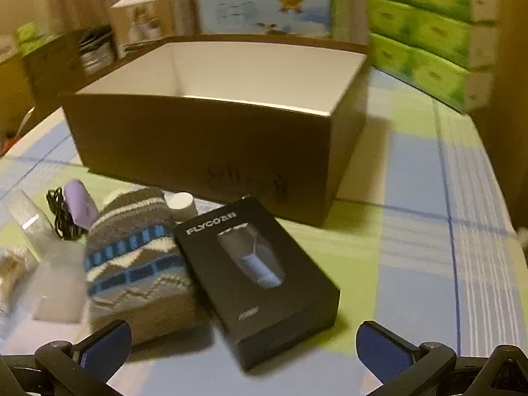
Between the shaver box near 268,295 and the cardboard box near 147,17, the one that comes first in depth is the shaver box.
To fit around the shaver box near 268,295, the fingers should spread 3.1 inches.
Going straight from the shaver box near 268,295 to the cardboard box near 147,17 covers 24.3 inches.
